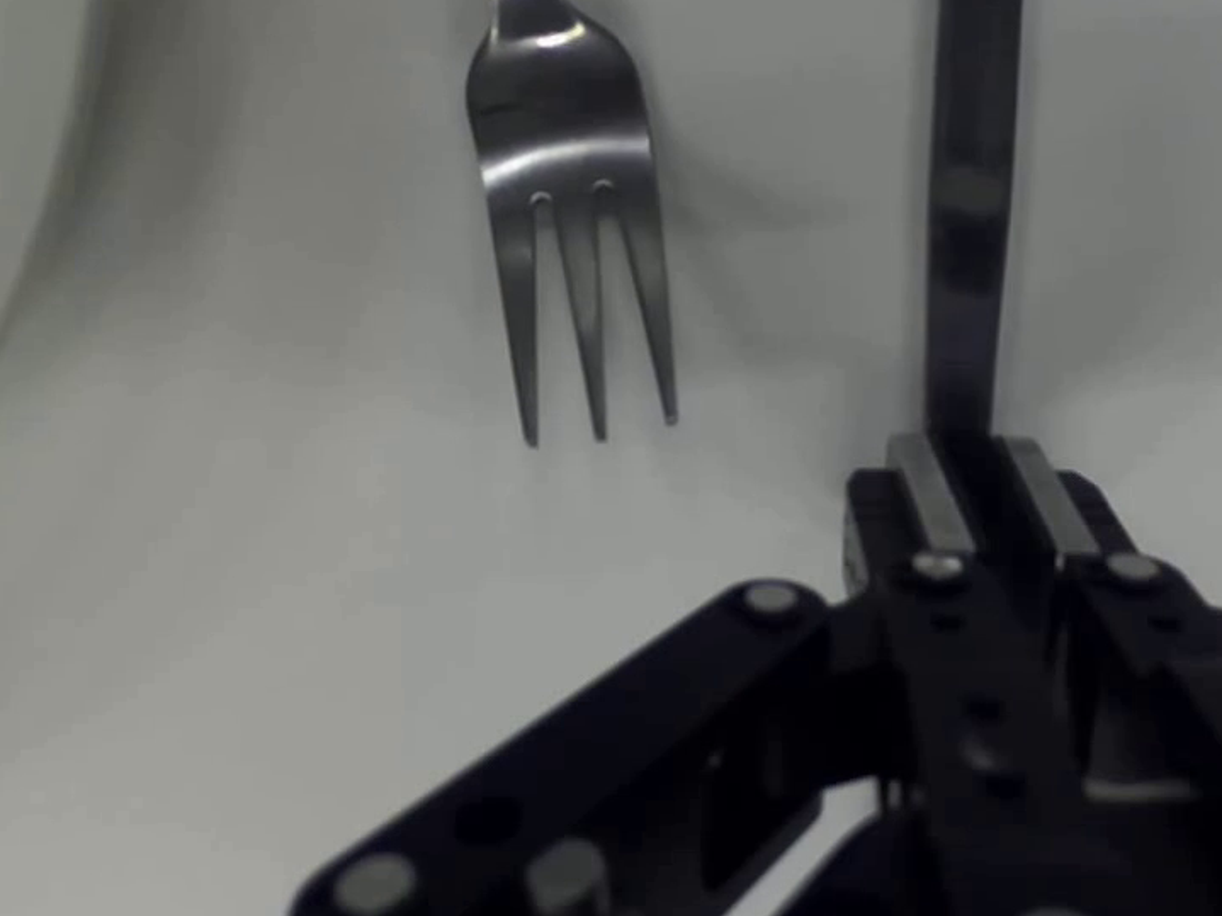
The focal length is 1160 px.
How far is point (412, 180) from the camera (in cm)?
16.9
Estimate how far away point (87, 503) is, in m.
0.176
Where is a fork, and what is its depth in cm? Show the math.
Pixel: (554, 80)
Opposite edges: (468, 110), (639, 82)
Size in the image = sqrt((639 - 468)^2 + (110 - 82)^2) = 173 px
Actual size: about 2.4 cm
Distance = focal length * actual size / size in the image = 1160 * 2.4 / 173 = 16.1 cm
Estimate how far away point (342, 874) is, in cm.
8.3
